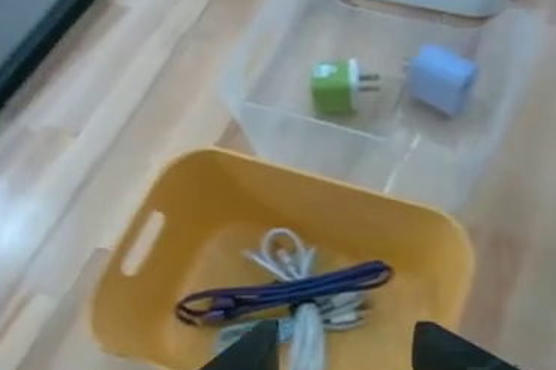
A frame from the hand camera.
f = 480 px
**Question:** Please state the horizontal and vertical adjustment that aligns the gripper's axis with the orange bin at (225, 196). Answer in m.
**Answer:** Aligning the claw with the orange bin at (225, 196) in gripper coordinates takes 0.069 metres left and 0.023 metres down.

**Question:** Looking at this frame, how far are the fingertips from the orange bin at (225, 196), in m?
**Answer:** Approximately 0.265 metres.

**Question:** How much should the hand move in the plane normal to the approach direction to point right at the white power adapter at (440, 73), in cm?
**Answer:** The gripper should go 9.4 centimetres right and 6.2 centimetres up.

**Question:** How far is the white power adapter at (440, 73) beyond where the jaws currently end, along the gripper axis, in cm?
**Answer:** Approx. 30.1 centimetres.

